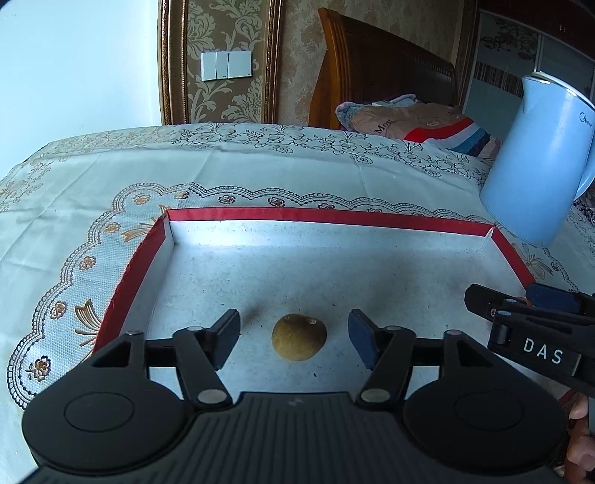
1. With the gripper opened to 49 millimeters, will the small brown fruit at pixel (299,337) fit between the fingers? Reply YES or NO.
YES.
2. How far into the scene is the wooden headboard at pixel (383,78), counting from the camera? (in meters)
About 1.126 meters.
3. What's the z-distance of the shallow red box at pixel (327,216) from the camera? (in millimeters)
About 220 millimeters.
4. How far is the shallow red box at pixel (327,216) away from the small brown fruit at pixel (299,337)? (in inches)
About 4.2 inches.
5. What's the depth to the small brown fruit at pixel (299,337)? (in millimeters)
About 146 millimeters.
